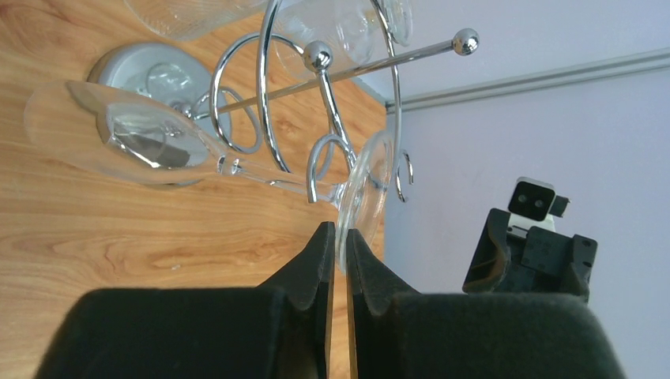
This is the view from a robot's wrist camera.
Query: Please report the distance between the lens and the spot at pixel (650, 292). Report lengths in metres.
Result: Depth: 0.593 m.
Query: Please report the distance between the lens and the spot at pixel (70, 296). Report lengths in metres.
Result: Depth: 0.278 m.
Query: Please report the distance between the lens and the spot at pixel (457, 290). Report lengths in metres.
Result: Depth: 0.768 m.
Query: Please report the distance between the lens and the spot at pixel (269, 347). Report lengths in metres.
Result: Depth: 0.033 m.
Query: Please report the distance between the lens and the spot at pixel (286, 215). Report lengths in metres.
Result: Depth: 0.511 m.
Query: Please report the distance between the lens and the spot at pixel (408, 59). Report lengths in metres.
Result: Depth: 0.201 m.
